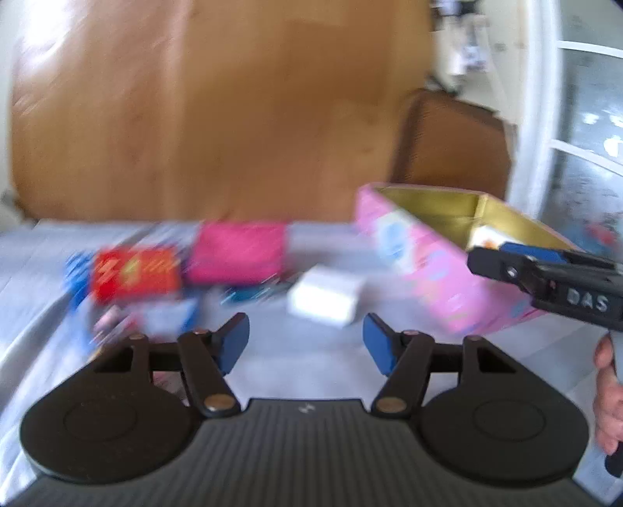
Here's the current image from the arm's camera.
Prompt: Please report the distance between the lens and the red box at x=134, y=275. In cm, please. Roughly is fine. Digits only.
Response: 23

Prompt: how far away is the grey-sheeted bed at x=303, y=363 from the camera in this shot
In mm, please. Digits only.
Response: 202

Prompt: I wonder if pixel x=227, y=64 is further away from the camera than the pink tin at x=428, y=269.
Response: Yes.

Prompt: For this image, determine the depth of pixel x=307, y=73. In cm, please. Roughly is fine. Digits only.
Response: 36

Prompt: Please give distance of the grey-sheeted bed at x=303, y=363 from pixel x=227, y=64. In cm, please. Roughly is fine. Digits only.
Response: 38

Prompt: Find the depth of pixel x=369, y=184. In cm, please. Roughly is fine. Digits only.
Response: 45

